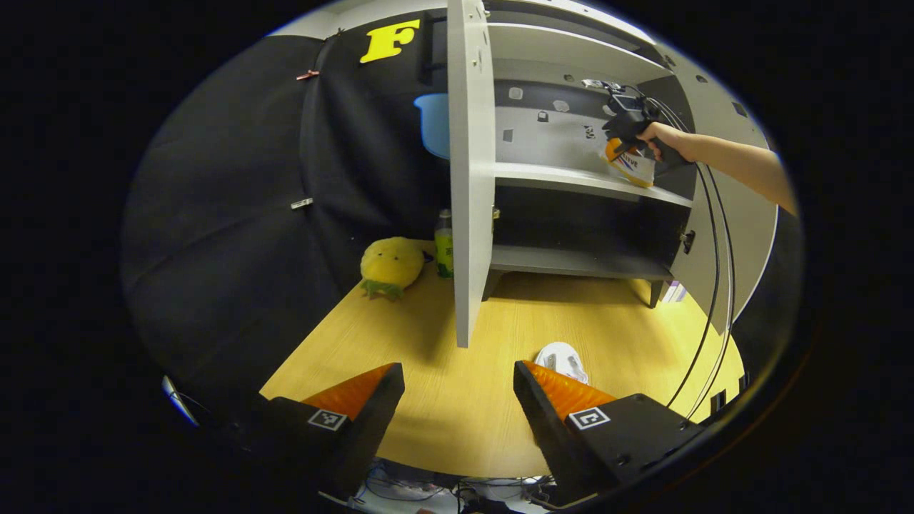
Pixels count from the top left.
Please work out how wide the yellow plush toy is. 158 millimetres
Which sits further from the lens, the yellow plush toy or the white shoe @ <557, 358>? The yellow plush toy
